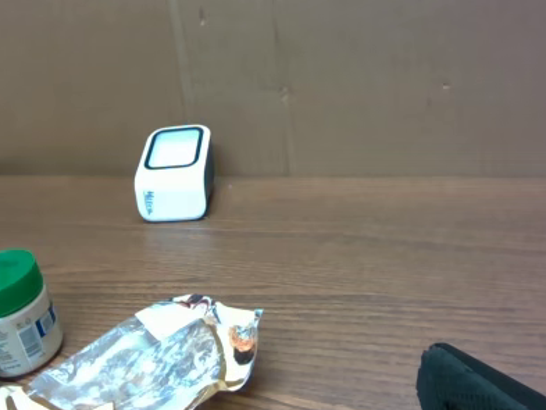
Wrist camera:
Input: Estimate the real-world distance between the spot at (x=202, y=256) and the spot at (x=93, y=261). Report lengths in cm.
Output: I get 12.5 centimeters.
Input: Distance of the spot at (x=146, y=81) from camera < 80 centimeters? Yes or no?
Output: Yes
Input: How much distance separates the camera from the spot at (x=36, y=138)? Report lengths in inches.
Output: The spot at (x=36, y=138) sits about 29.7 inches away.
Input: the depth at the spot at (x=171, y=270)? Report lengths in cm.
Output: About 46.0 centimeters.
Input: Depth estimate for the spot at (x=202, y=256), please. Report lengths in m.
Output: About 0.481 meters.
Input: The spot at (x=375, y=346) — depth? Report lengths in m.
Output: Depth: 0.350 meters.
